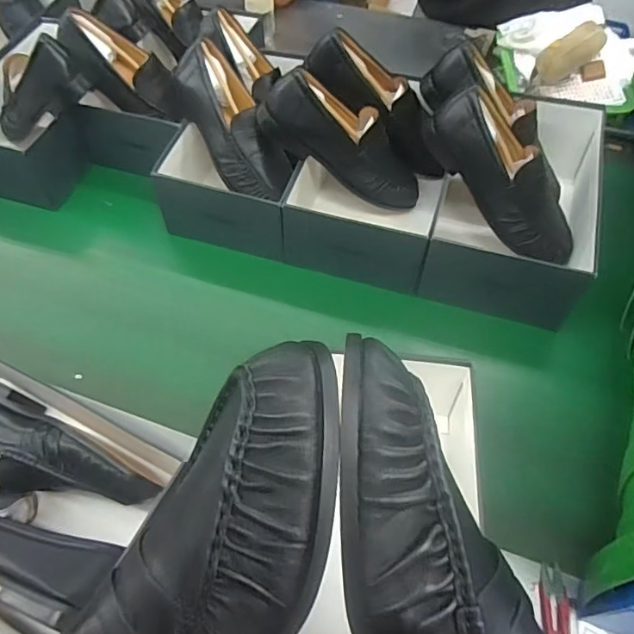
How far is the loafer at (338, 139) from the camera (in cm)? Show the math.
Opposite edges: (265, 94), (418, 197)
Physical size ≈ 25.9 cm
Apparent size = √((418 - 265)² + (197 - 94)²) = 184 px
Focal length ≈ 540 px
Depth = focal length · physical size / apparent size = 540 · 25.9 / 184 = 76.0 cm
